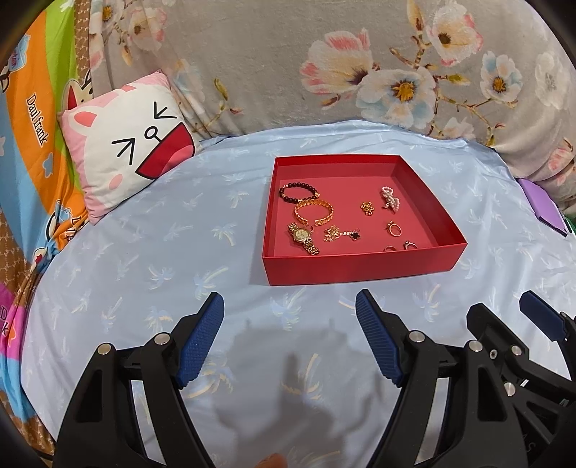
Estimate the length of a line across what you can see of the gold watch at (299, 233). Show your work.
Physical size ≈ 5.4 cm
Opposite edges: (289, 224), (319, 251)
Size in the image = √((319 − 289)² + (251 − 224)²) = 40 px
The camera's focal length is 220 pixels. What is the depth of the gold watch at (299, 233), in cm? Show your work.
Depth = focal length × physical size / size in the image = 220 × 5.4 / 40 = 29.7 cm
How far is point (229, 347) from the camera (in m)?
0.19
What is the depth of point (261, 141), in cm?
53.4
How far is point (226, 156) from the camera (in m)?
0.49
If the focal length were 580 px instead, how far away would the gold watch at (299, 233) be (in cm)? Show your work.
Depth = focal length × physical size / size in the image = 580 × 5.4 / 40 = 78.3 cm
